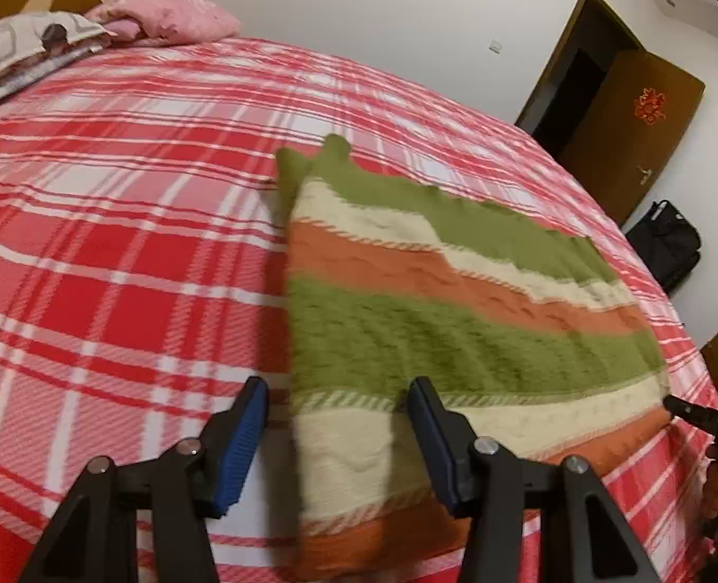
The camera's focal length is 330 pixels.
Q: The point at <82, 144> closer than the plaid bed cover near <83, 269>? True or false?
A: false
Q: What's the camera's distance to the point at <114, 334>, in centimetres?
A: 10.8 cm
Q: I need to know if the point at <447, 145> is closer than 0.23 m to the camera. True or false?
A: false
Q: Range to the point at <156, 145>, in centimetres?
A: 21.5 cm
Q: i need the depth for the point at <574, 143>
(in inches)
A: 89.8 in
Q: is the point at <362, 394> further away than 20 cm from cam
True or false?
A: false
